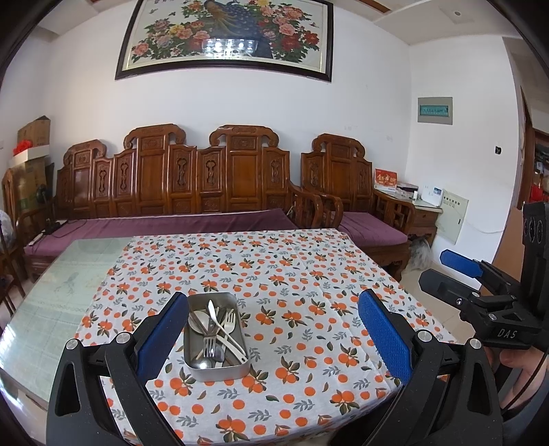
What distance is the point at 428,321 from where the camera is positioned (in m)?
0.460

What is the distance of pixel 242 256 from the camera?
75.9 centimetres

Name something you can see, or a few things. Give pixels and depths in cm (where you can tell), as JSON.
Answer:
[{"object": "pale knife", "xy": [212, 309], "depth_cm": 43.6}, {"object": "orange-print tablecloth", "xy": [302, 274], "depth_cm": 67.5}, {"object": "metal fork", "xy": [209, 343], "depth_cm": 37.1}, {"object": "table", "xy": [79, 271]}, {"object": "pale fork", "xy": [229, 321], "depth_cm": 44.7}]

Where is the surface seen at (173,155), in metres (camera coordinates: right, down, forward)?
(-0.743, -0.576, 1.361)

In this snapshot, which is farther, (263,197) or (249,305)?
(263,197)

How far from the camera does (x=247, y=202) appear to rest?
1.555 meters

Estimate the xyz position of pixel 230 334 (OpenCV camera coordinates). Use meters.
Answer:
(-0.098, 0.228, 0.432)

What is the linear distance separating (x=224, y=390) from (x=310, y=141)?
5.696 ft

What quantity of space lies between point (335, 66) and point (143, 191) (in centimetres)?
192.2

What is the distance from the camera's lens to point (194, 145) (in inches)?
54.99

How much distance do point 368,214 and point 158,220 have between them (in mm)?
1666

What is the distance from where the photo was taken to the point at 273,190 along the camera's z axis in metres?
1.590

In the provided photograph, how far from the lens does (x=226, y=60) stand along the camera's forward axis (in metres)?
1.191

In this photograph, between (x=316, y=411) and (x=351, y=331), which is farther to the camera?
(x=351, y=331)

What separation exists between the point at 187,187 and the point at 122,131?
2.549 ft

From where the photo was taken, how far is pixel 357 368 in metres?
0.354

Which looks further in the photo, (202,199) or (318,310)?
(202,199)

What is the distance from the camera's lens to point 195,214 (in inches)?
57.89
